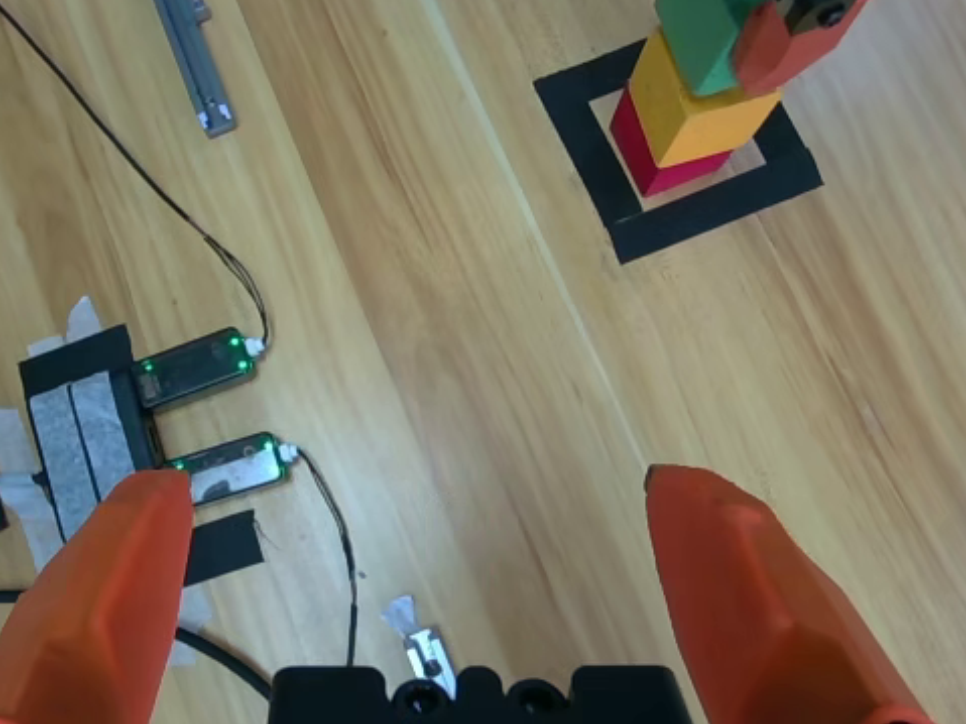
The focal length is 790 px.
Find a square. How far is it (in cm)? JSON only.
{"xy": [642, 232], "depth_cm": 36.9}
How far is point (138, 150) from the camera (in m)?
0.392
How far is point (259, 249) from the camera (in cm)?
38.1
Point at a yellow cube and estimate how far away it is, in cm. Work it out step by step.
Pixel: (686, 130)
Edge pixels: (631, 83), (745, 142)
Apparent size = √((745 - 631)² + (142 - 83)²) = 128 px
Real size ≈ 5.3 cm
Distance = focal length × real size / apparent size = 790 × 5.3 / 128 = 32.7 cm
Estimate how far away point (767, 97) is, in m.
0.294
